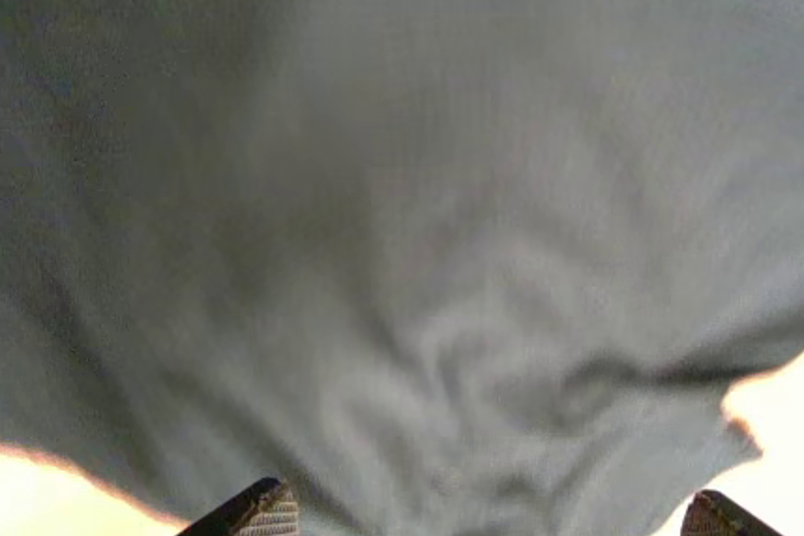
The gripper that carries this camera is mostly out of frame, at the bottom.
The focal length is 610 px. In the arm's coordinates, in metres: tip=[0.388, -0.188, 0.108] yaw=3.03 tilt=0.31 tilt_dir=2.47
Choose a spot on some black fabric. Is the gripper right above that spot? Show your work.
Black fabric: pixel (368, 227)
Where the gripper would land: (392, 195)
Error right in the picture ≈ -0.009 m
Error up in the picture ≈ -0.011 m
Picture right, in the arm's axes = (cos(yaw), sin(yaw)) = (cos(3.03), sin(3.03)) = (-0.994, 0.111)
Picture up, in the arm's axes = (-sin(yaw), cos(yaw)) = (-0.111, -0.994)
Move = error right × picture right + error up × picture up = -0.009 × (-0.994, 0.111) + (-0.011) × (-0.111, -0.994) = (0.010, 0.010) m
Target = tip + move = (0.388, -0.188) + (0.010, 0.010) = (0.398, -0.178) m
Length of the move = √(0.010² + 0.010²) = 0.014 m
Lined up (within 0.02 m)? 0.014 < 0.02, so yes
